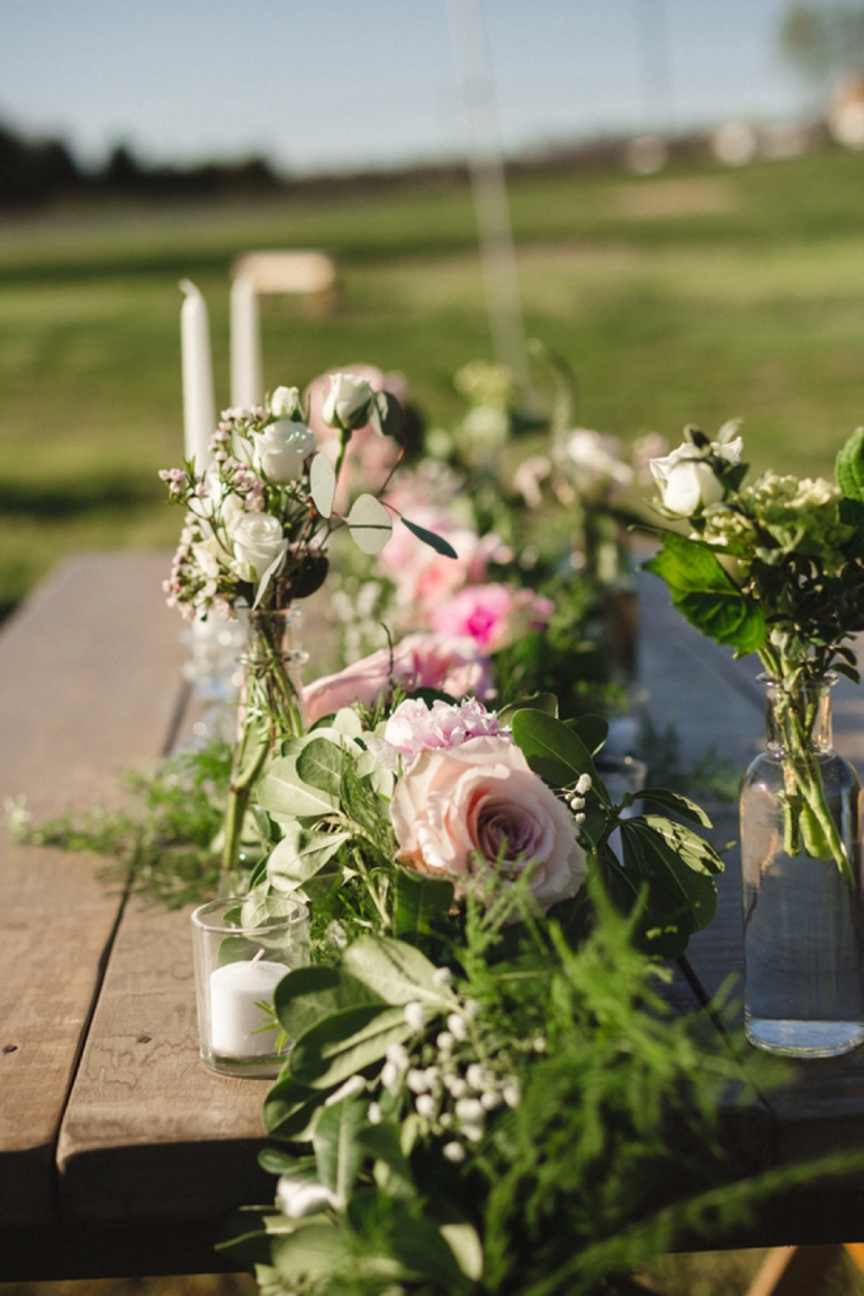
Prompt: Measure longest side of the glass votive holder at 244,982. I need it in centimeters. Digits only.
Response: 7

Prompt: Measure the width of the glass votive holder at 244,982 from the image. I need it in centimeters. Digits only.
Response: 5

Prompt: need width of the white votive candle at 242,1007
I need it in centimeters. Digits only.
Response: 4

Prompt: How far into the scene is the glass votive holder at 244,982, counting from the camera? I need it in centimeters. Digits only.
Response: 78

